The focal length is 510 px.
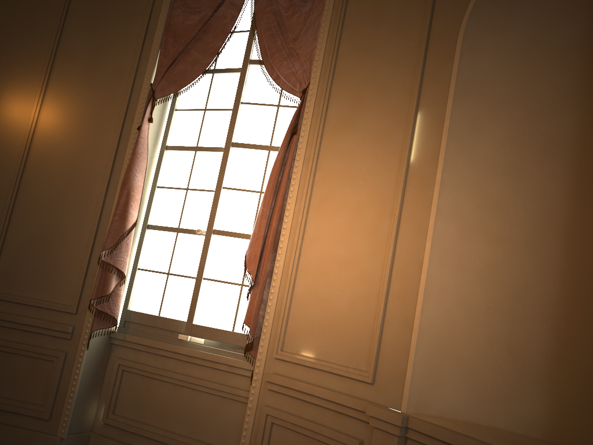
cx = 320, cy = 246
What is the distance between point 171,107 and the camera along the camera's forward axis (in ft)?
13.0

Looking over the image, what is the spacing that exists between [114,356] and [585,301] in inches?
121

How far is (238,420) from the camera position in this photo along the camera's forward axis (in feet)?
10.6

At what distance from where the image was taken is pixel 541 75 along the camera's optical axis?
8.26ft

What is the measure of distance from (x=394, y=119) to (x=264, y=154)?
1.09 m

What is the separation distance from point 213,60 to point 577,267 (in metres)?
2.75

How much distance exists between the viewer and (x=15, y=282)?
360 cm

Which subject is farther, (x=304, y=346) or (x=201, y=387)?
(x=201, y=387)

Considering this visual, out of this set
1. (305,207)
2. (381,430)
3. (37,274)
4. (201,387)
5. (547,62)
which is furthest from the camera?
(37,274)

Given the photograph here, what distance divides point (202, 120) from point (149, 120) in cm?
38

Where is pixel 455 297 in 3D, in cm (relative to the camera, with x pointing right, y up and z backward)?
(63, -24, -238)

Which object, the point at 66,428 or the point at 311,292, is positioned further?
the point at 66,428

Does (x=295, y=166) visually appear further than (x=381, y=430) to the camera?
Yes

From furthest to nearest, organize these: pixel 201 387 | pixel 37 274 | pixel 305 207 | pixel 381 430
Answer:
1. pixel 37 274
2. pixel 201 387
3. pixel 305 207
4. pixel 381 430

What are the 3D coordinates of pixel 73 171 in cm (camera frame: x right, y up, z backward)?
(-178, 54, -371)

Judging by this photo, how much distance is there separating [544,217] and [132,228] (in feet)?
8.46

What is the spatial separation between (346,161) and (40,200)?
230cm

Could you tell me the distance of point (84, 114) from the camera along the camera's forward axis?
12.4ft

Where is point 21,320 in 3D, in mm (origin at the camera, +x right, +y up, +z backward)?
(-2042, -505, -3512)

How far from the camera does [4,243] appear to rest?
3.64 meters

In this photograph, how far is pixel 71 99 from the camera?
3.80 m

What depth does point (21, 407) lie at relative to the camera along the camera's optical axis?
345 centimetres

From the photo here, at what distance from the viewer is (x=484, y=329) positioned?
2364mm
